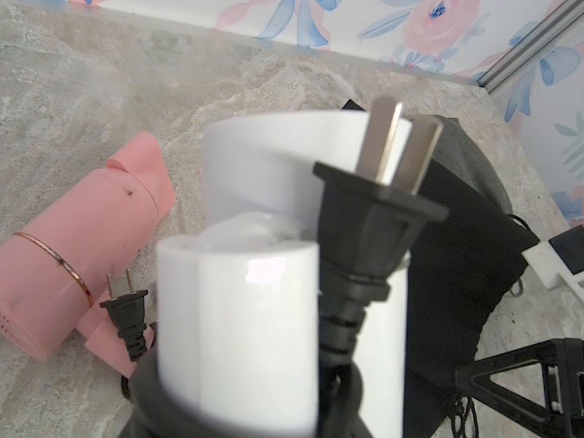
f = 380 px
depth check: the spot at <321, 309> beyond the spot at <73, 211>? no
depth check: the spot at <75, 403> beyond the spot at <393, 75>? no
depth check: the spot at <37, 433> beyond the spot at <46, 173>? no
